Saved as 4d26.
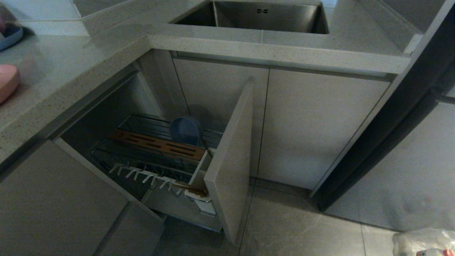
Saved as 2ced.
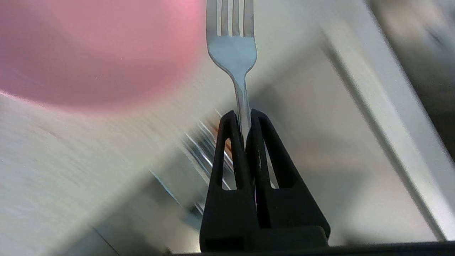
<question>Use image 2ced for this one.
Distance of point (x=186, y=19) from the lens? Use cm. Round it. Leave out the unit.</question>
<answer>25</answer>
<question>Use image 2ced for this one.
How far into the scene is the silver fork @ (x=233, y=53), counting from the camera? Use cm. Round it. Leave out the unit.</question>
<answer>14</answer>
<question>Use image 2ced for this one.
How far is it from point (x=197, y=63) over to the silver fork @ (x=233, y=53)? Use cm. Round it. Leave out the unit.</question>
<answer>12</answer>
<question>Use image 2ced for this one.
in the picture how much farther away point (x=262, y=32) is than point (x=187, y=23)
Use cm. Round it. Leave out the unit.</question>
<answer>4</answer>
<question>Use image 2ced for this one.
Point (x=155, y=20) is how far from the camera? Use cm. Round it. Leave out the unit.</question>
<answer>24</answer>
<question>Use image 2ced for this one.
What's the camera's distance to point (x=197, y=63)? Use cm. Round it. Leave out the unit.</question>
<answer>25</answer>
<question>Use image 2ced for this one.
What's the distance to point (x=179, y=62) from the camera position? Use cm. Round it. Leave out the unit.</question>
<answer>25</answer>
